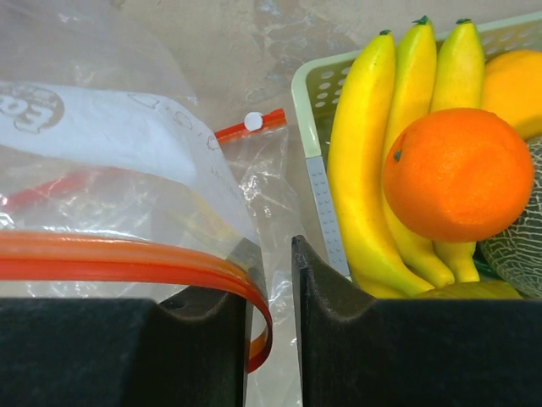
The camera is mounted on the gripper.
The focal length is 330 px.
Input: How far do the fingertips need to slide left or right to match up with the netted green melon near (512, 252)?
[A] right: 14.7 cm
[B] left: 14.7 cm
Output: [A] right: 14.7 cm
Input: Which lies nearer to the arm's fingertips, the orange near (458, 177) or the pale green tray near (317, 84)?
[A] the orange
[B] the pale green tray
Output: [A] the orange
Input: The netted green melon near (512, 252) — depth?
[A] 198.3 cm
[B] 92.7 cm
[C] 20.3 cm
[D] 43.4 cm
Output: [C] 20.3 cm
